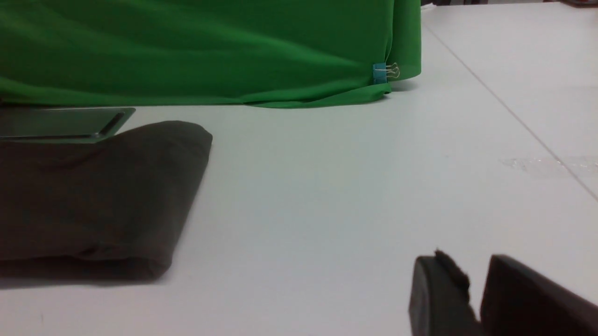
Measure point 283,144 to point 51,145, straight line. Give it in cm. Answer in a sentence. Between point 283,144 and point 51,145, the distance is 29.5cm.
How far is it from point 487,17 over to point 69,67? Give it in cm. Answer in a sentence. The distance of point 487,17 from point 69,67 is about 108.3cm.
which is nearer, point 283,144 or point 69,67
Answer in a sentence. In the comparison between point 283,144 and point 69,67, the closer to the camera is point 283,144.
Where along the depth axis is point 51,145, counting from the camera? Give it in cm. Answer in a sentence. Along the camera's viewing axis, point 51,145 is 54.2cm out.
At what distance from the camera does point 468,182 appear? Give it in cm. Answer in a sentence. The scene depth at point 468,182 is 47.3cm.
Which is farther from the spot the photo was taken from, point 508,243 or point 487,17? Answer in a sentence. Given point 508,243 and point 487,17, the farther one from the lens is point 487,17.
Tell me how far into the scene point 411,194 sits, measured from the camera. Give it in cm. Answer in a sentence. From the viewpoint of this photo, point 411,194 is 45.2cm away.
